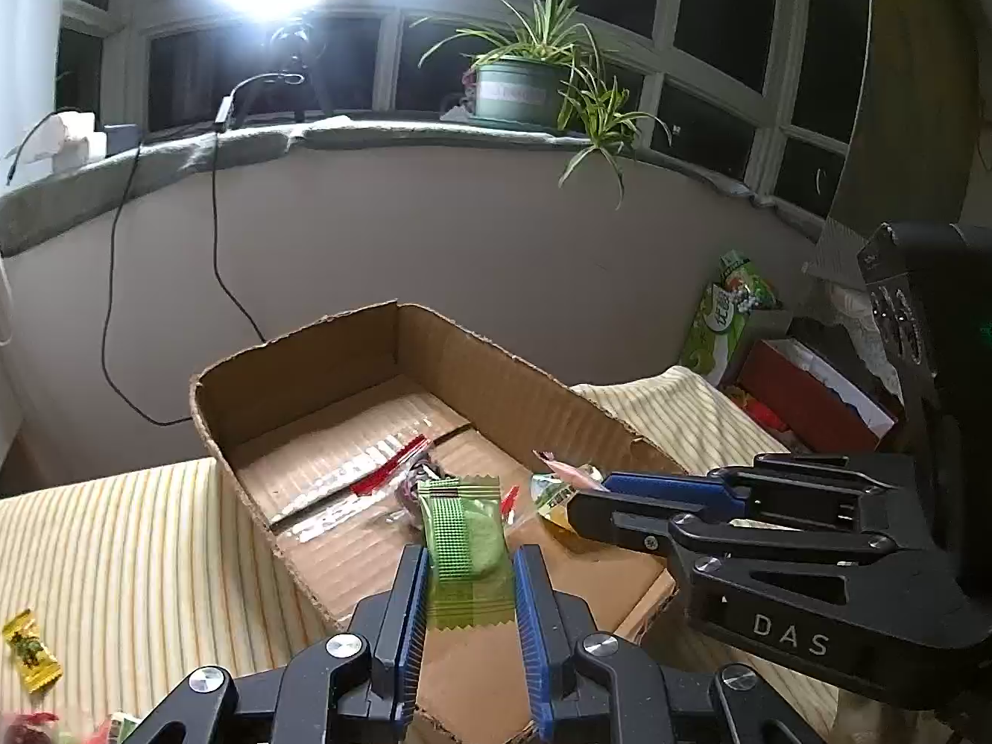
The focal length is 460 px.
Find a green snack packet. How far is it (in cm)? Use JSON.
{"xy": [466, 542], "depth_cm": 12.0}
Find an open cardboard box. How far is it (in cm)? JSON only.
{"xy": [302, 385], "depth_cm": 29.6}
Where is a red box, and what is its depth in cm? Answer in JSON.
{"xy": [817, 393], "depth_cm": 63.1}
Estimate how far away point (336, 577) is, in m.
0.218
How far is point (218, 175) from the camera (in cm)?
38.6
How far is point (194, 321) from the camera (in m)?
0.476
